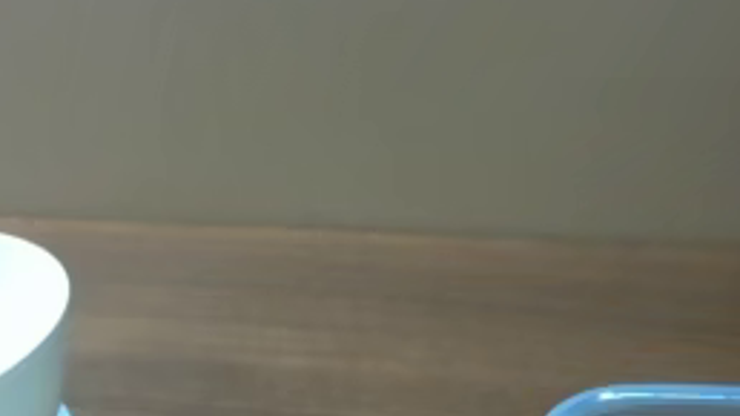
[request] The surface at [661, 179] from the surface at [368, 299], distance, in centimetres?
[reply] 20.8 cm
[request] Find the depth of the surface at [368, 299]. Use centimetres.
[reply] 55.2 cm
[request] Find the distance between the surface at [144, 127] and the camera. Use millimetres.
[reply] 647 mm
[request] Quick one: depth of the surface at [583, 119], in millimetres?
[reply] 593 mm
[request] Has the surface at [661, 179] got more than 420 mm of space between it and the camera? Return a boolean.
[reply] true
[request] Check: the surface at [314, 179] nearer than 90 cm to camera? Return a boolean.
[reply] true
